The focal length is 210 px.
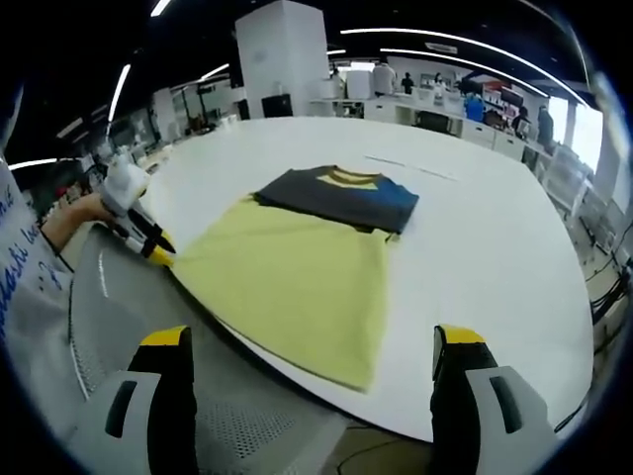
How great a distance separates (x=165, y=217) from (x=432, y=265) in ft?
2.00

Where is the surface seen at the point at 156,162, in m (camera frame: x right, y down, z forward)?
(-0.974, -0.471, 0.982)

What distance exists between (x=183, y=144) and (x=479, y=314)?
5.822ft

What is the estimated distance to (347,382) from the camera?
173mm

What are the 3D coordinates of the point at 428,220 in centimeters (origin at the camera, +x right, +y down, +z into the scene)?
(21.6, -3.3, 34.7)

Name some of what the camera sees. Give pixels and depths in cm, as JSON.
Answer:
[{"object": "yellow template", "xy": [292, 282], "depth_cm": 27.6}, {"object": "dark garment", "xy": [339, 196], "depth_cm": 42.0}]

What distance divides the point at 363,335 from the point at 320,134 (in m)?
0.84

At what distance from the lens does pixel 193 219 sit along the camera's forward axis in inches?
16.94

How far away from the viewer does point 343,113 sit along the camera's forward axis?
295.1 centimetres

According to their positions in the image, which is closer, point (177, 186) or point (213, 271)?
point (213, 271)

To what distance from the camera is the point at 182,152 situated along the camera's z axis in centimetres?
103.6

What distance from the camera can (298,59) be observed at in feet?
7.00

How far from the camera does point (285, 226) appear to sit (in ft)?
1.21

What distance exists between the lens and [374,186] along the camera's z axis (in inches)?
17.42

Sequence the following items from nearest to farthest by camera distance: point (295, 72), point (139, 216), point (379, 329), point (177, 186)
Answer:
point (379, 329) < point (139, 216) < point (177, 186) < point (295, 72)

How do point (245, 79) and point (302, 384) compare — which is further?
point (245, 79)

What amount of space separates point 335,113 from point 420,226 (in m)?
3.31

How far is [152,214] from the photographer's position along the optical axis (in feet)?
1.61
